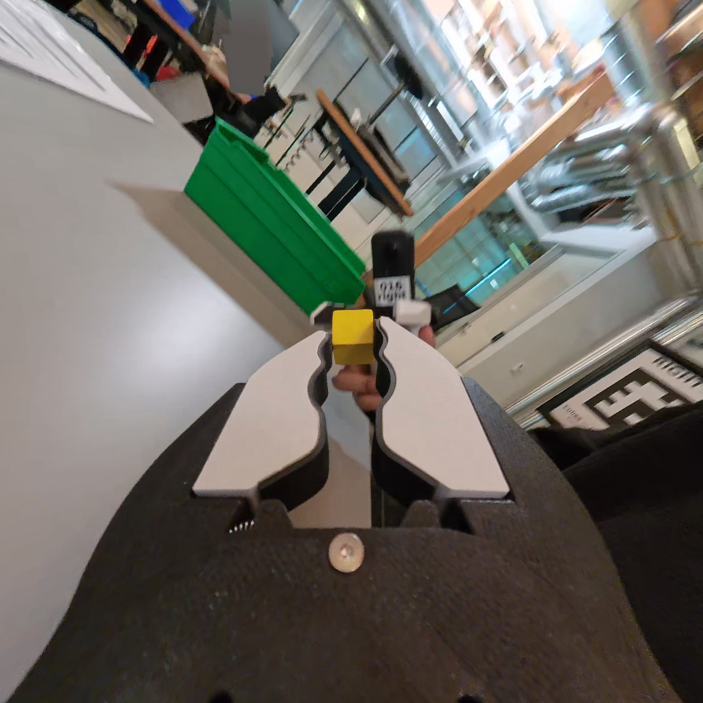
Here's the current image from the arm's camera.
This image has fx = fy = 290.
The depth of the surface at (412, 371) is 9.7 cm.
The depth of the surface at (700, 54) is 201.7 cm.
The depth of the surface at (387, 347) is 10.9 cm.
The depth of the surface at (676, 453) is 26.9 cm.
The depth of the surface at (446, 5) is 338.6 cm.
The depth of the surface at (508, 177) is 255.9 cm.
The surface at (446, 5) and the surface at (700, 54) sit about 270.7 cm from each other.
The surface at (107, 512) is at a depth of 13.1 cm.
